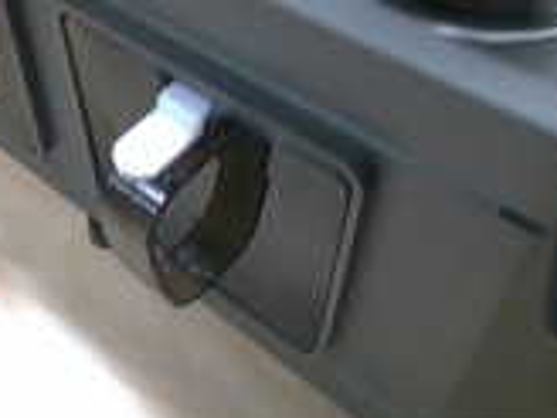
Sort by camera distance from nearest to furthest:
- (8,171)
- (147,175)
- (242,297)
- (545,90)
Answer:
(545,90) < (147,175) < (242,297) < (8,171)

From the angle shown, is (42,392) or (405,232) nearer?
(405,232)

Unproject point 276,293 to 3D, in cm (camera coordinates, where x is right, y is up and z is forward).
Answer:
(-0.1, -2.1, 18.9)

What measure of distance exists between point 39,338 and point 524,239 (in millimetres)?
156

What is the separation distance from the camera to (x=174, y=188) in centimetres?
15.0

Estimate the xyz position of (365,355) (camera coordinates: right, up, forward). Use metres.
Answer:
(0.019, -0.034, 0.184)

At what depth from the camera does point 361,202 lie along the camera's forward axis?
138 mm

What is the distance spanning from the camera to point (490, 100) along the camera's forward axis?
0.370 ft

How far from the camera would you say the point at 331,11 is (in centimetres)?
12.3

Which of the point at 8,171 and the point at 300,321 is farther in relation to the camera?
the point at 8,171

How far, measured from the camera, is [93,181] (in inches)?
8.67

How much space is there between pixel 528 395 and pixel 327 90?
0.280ft

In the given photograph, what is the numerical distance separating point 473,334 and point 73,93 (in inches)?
4.22

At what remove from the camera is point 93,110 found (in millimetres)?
186

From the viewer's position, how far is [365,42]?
0.119 meters

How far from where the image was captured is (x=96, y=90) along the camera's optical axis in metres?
0.177

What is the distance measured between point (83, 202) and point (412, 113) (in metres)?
0.147

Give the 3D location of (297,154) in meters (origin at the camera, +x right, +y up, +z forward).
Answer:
(0.003, 0.011, 0.144)

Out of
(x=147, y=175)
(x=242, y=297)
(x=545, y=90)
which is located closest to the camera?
(x=545, y=90)

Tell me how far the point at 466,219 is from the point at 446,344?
39mm

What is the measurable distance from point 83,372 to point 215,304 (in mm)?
47

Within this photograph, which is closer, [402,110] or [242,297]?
[402,110]

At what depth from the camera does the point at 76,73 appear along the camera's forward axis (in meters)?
0.177
